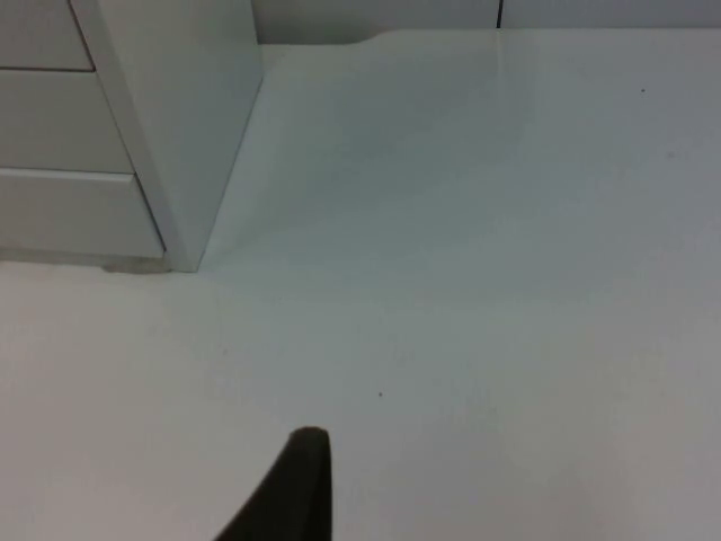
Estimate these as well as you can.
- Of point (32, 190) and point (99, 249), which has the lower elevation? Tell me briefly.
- It's point (99, 249).
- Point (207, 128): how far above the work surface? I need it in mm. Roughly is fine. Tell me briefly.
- Its height is 67 mm.
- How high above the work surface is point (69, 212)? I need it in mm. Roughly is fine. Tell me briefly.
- Its height is 63 mm.
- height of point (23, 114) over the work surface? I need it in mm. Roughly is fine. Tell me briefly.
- Its height is 144 mm.
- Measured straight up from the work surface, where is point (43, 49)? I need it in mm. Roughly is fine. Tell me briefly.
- Its height is 187 mm.
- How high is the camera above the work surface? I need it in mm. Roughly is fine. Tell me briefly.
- The camera is at 382 mm.
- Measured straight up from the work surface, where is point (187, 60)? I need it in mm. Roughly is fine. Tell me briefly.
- Its height is 125 mm.
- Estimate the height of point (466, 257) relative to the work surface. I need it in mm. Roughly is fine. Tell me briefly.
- It's 0 mm up.
